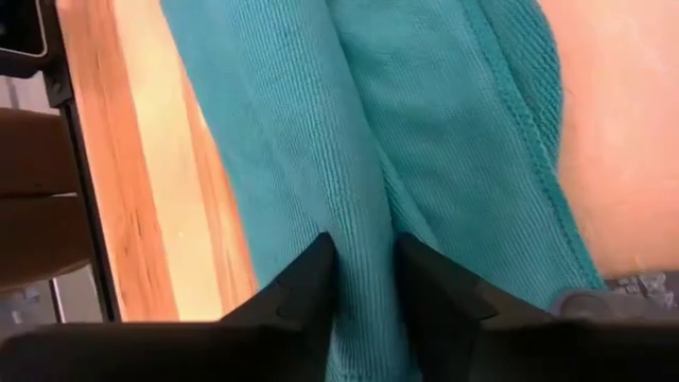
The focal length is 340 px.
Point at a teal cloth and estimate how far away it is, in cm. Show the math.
Location: (380, 101)
Endpoints: (239, 206), (560, 94)
Size in pixels = √((560 - 239)² + (206 - 94)²) = 340 px
Actual size ≈ 11.5 cm
Distance = focal length · actual size / size in pixels = 340 · 11.5 / 340 = 11.5 cm
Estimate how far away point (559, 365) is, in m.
0.040
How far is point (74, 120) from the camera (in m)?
0.207
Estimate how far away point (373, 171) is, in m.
0.104
